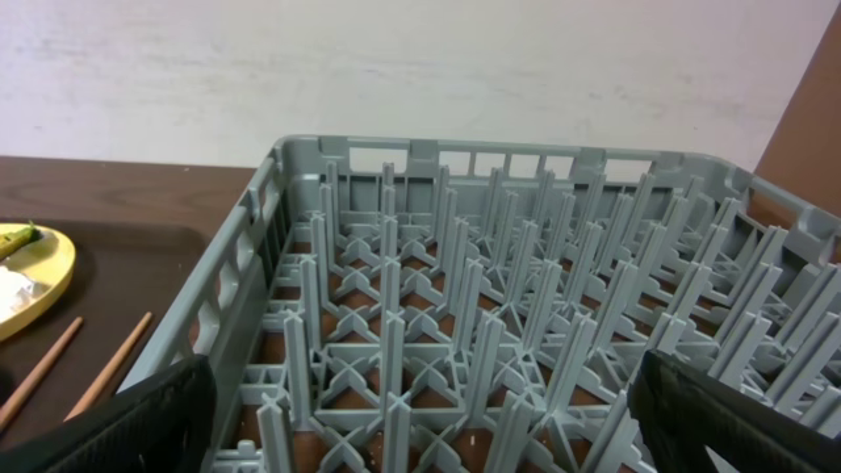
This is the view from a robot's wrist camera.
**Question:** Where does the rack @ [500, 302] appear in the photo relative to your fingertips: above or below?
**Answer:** above

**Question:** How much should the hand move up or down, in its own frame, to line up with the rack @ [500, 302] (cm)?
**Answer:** down 13.6 centimeters

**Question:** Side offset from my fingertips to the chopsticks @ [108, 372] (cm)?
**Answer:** left 20.8 centimeters

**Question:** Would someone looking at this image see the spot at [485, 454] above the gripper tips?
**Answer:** no

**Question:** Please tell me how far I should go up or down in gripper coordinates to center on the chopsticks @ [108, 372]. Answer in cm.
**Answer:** down 13.2 centimeters

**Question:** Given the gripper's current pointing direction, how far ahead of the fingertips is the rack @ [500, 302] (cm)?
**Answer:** about 24.0 centimeters

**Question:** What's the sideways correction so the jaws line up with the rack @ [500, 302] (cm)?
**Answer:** right 7.0 centimeters

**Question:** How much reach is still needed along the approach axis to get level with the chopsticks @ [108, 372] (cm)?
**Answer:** about 14.7 centimeters

